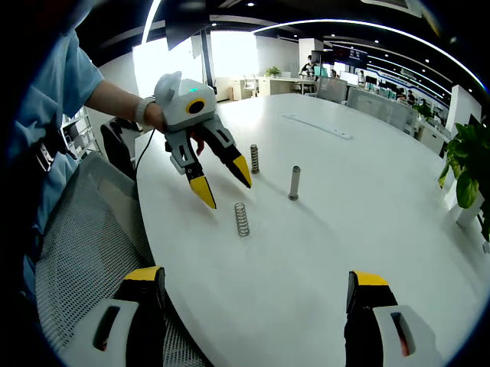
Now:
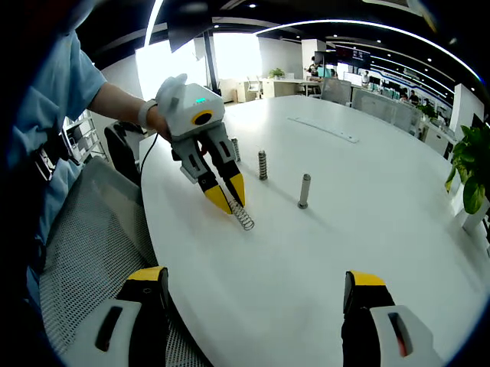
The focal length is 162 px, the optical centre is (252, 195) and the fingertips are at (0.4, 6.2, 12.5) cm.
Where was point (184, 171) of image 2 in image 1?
[174, 162]
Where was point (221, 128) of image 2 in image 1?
[215, 118]
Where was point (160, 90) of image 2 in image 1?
[157, 84]
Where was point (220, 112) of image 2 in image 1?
[213, 102]
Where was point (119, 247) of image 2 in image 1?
[115, 240]
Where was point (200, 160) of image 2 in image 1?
[189, 151]
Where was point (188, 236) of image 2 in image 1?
[182, 229]
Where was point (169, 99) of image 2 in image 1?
[165, 90]
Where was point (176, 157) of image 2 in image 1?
[168, 148]
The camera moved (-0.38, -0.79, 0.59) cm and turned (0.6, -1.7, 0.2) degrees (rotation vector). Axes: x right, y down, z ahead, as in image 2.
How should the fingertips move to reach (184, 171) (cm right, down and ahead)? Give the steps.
In image 1: (174, 162)
Lens distortion: small
Corrected for the turn = (174, 162) rotated by (-0.6, 1.7, -0.2) degrees = (180, 164)
Parallax in y = 164 − 171 = -7 px, too small to triangulate
Depth ≈ 20.7 cm
Right of the camera ≈ -9.2 cm
Down from the camera ≈ -3.2 cm
Offset = (right, down, depth) − fingertips = (-9.2, -3.2, 20.7) − (0.4, 6.2, 12.5) = (-9.6, -9.4, 8.2) cm
Between the fingers? no
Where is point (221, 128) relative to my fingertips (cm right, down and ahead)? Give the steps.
In image 1: (215, 118)
Lens distortion: small
Corrected for the turn = (215, 118) rotated by (-0.6, 1.7, -0.2) degrees = (220, 121)
Parallax in y = 121 − 128 = -7 px, too small to triangulate
Depth ≈ 22.4 cm
Right of the camera ≈ -4.6 cm
Down from the camera ≈ -10.0 cm
Offset = (right, down, depth) − fingertips = (-4.6, -10.0, 22.4) − (0.4, 6.2, 12.5) = (-5.0, -16.2, 9.9) cm
Between the fingers? no
